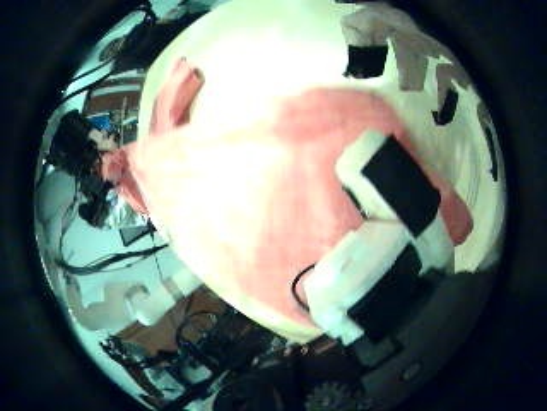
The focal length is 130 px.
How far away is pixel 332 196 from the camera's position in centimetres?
10.1

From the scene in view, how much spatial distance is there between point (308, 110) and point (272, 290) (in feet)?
0.770

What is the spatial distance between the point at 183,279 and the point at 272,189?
483mm

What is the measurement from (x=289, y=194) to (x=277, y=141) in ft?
0.163

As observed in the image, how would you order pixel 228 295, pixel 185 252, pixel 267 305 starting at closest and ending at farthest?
pixel 267 305 < pixel 228 295 < pixel 185 252

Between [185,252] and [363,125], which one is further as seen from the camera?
[185,252]

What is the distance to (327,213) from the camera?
0.107m

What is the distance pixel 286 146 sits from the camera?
0.351ft

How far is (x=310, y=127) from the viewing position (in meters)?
0.092

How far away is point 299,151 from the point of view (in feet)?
0.337

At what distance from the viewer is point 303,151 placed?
0.102 meters

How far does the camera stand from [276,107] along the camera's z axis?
0.099 meters

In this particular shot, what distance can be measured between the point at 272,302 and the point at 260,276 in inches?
2.67

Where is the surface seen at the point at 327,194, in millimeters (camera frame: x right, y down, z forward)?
(49, -6, 102)

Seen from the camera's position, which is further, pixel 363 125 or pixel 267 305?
pixel 267 305

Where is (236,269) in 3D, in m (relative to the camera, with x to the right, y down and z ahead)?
(-0.058, 0.121, 0.210)

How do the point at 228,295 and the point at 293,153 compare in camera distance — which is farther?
the point at 228,295

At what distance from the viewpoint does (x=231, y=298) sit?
0.921 ft

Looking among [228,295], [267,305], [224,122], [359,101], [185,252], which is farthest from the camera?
[185,252]

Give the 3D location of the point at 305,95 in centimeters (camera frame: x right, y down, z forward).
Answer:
(3.0, -8.8, 8.5)

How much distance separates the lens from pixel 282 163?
11.3 cm

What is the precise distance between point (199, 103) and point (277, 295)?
0.314 metres

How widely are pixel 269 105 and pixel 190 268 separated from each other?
50.1 cm
